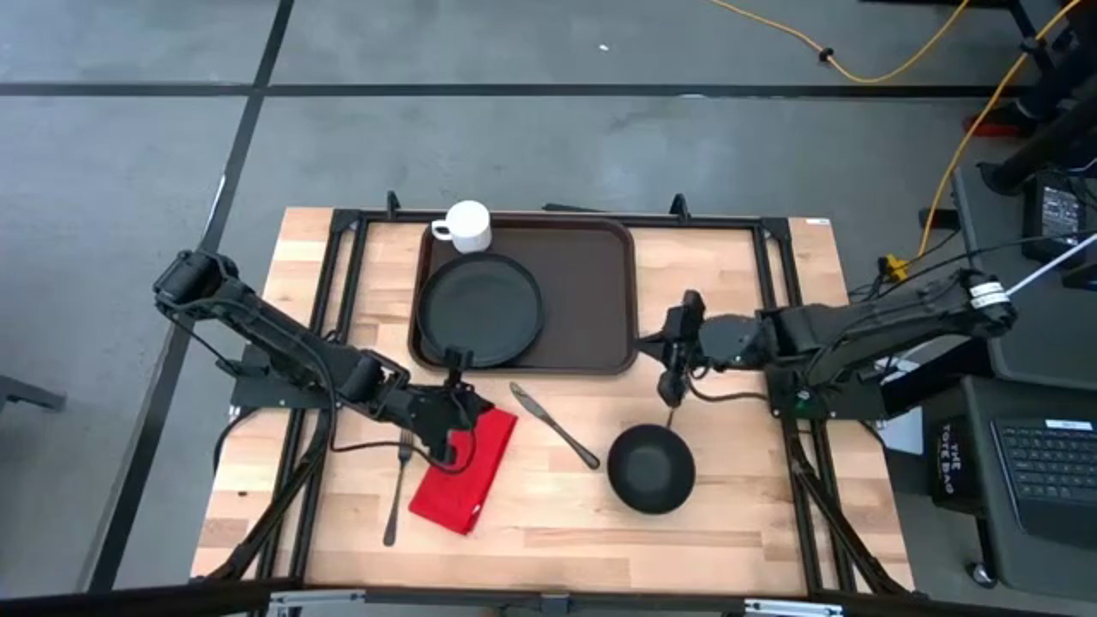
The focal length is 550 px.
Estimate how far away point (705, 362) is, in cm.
79.1
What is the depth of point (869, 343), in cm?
84.5
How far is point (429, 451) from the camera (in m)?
0.858
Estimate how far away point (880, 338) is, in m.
0.833
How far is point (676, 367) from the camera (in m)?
0.812
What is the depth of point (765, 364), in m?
0.751
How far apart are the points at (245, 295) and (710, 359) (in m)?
0.624
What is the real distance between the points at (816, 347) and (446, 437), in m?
0.548
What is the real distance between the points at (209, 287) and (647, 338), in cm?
62.5
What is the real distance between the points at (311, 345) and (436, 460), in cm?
26.4
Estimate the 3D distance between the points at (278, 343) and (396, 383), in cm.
15.6
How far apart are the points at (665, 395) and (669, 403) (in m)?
0.028
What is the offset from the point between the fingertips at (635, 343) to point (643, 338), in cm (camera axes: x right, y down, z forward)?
1.1, -0.9, -1.5
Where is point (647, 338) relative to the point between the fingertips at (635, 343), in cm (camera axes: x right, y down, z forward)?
1.6, -0.9, -1.9
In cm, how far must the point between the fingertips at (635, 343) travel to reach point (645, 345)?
2.8
